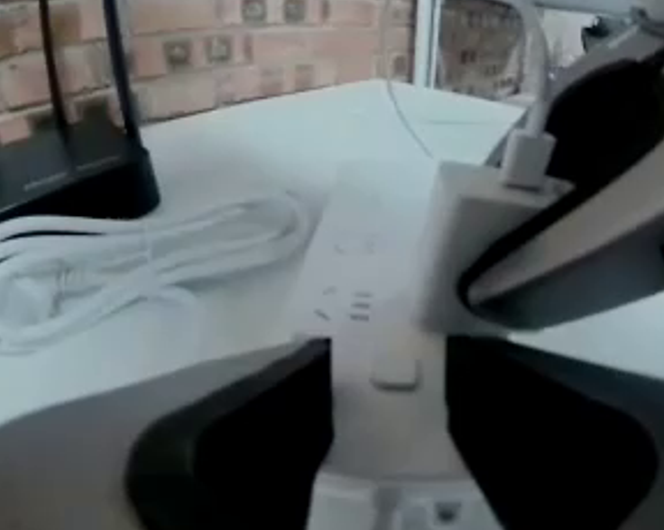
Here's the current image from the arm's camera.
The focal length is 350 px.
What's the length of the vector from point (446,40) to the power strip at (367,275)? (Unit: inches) 35.8 in
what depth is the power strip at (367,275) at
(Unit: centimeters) 14.5 cm
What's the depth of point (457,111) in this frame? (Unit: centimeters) 46.3 cm
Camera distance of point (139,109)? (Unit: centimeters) 40.8 cm
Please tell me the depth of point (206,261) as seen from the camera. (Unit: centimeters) 19.2 cm
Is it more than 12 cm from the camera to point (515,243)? no
